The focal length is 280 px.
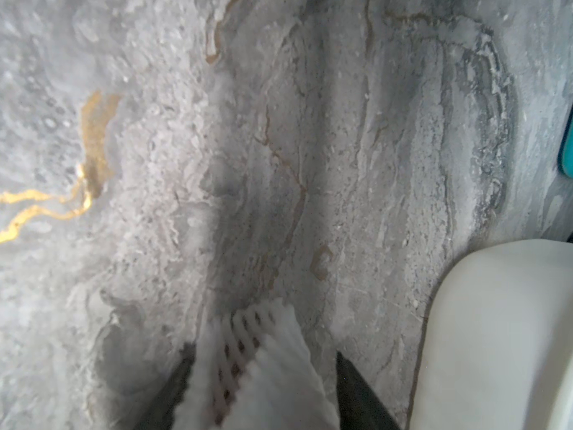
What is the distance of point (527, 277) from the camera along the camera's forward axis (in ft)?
0.48

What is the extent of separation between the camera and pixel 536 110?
198 mm

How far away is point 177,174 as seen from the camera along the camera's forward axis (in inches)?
3.29

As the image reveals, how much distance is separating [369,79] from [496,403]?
0.15m

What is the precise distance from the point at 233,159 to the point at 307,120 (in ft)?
0.10

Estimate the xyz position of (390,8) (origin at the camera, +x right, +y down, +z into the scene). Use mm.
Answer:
(41, -76, 115)

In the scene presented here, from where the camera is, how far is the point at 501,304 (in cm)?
15.1

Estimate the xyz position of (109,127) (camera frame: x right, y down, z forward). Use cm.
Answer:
(-4.7, -2.2, 7.2)

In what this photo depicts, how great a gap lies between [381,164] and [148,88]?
9.8 cm

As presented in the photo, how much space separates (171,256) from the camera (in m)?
0.09

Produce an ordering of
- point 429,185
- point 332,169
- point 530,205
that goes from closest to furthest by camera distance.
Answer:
point 332,169 → point 429,185 → point 530,205

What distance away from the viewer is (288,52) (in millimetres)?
95

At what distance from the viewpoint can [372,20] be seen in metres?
0.11

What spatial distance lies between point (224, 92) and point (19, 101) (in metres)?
0.05

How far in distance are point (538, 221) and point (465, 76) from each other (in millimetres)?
154

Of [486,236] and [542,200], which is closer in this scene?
[486,236]

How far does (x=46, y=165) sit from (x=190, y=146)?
3.6cm

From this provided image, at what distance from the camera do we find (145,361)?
0.292ft

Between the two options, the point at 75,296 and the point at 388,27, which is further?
the point at 388,27

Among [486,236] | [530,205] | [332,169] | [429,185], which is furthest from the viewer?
[530,205]

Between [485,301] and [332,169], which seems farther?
[485,301]

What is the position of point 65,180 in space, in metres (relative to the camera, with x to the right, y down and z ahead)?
(-0.057, -0.008, 0.069)

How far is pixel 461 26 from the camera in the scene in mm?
141
